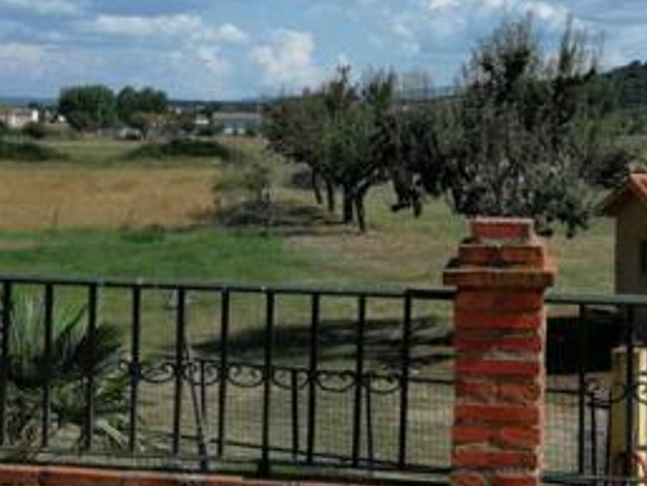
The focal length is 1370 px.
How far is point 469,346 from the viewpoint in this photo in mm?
4396

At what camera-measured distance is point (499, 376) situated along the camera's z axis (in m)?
4.39

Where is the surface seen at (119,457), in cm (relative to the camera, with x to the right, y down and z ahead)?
(-69, 73, 485)

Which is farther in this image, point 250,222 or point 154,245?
point 250,222

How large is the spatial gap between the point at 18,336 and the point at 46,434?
3.53 m

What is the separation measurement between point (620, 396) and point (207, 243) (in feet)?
104

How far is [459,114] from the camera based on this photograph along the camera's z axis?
88.3 ft

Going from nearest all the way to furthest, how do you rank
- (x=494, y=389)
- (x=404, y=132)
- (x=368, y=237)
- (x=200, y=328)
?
(x=494, y=389) → (x=200, y=328) → (x=404, y=132) → (x=368, y=237)

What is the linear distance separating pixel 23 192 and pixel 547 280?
168 feet

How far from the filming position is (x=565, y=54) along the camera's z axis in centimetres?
2539

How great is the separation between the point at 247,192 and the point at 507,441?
1756 inches

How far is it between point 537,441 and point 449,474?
0.33m

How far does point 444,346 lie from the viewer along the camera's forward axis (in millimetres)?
22249

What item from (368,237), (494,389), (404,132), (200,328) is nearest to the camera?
(494,389)

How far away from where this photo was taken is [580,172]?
23.8 meters

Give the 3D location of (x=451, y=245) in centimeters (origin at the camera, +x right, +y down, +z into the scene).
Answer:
(366, 8, 3897)

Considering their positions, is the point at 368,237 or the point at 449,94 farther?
the point at 368,237

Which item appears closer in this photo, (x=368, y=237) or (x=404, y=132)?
(x=404, y=132)

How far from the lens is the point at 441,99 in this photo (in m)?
29.8

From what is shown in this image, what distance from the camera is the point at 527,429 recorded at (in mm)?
4386

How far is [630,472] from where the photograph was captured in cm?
545

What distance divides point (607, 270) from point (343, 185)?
14935 millimetres

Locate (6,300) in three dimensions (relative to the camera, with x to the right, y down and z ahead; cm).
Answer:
(-113, 20, 512)
